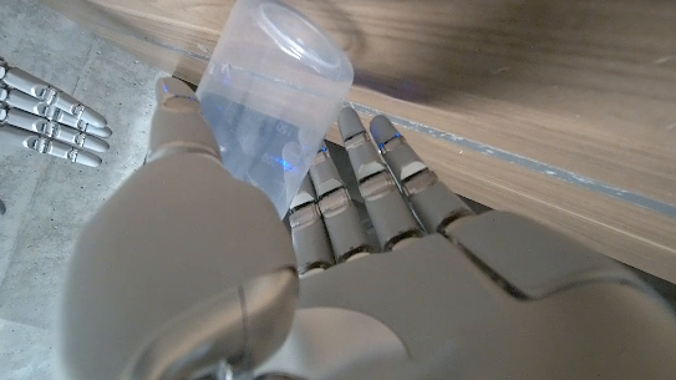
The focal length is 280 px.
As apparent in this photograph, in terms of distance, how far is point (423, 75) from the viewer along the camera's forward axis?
0.471 ft

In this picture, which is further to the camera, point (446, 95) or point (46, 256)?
point (46, 256)

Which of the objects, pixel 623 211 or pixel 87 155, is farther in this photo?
pixel 87 155

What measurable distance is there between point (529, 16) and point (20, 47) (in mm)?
955

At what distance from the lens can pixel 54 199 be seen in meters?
0.73

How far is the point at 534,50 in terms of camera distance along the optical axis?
3.77 inches

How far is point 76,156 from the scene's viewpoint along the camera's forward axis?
32.3 centimetres

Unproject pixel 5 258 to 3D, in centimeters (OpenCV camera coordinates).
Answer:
(-89.5, 16.9, 69.2)

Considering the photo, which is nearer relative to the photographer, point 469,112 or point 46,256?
point 469,112

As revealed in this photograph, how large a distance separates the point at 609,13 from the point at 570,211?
24.1 cm

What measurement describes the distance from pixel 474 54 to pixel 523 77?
0.02m

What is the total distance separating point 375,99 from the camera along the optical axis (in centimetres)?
20.8

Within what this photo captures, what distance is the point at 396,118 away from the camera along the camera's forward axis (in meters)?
0.23

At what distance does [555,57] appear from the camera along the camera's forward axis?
0.312 ft

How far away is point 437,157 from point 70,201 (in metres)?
1.01

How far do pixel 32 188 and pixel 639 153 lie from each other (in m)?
1.10

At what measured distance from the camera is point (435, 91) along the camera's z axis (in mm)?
154

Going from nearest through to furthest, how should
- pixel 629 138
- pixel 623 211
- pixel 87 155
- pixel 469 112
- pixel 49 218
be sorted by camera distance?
1. pixel 629 138
2. pixel 469 112
3. pixel 623 211
4. pixel 87 155
5. pixel 49 218

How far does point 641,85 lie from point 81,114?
0.46m

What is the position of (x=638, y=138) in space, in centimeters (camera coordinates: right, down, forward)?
(11.9, -1.9, 11.8)

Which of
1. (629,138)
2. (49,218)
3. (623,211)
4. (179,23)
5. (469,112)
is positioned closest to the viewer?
(629,138)

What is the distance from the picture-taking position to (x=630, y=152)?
0.13 meters

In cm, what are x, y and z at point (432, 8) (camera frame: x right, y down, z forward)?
(3.2, -5.7, 9.6)
